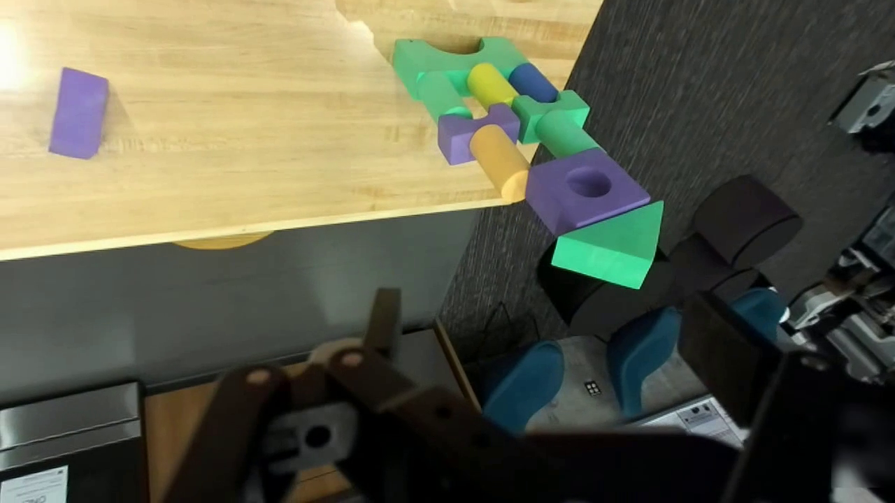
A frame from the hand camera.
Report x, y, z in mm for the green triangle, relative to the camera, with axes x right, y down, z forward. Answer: (120, -1, 387)
